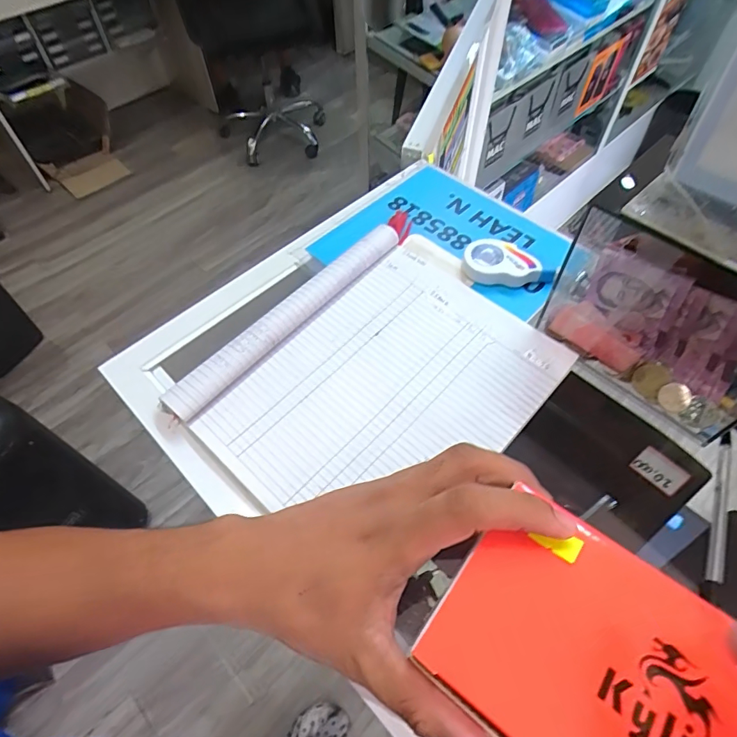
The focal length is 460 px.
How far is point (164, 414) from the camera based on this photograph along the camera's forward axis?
356 mm

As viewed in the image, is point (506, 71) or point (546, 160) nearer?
point (506, 71)

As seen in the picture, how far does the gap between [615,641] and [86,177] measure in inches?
91.48

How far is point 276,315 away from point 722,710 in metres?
0.345

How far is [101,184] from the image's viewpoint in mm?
1956

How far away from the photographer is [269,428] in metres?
0.345

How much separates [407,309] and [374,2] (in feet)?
4.764

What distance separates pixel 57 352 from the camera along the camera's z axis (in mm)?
1590

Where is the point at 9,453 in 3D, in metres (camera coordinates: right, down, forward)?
(-0.673, 0.159, 0.870)

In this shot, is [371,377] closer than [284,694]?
Yes

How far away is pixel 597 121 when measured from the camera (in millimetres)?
1665

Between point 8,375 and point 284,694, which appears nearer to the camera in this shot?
point 284,694

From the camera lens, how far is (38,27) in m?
1.328

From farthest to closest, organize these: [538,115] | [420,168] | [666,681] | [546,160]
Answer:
[546,160] > [538,115] > [420,168] > [666,681]

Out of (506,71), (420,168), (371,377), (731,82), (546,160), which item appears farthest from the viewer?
(546,160)

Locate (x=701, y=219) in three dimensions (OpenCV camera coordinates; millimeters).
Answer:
(192, -86, 268)

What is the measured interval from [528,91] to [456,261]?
933 millimetres

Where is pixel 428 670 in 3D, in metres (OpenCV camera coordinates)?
(0.025, 0.123, 0.190)

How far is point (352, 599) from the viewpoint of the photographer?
21.4 centimetres

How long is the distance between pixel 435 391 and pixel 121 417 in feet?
4.684

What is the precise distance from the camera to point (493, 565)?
8.32 inches

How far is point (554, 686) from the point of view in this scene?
18.7 cm

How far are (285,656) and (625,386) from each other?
118.0 centimetres
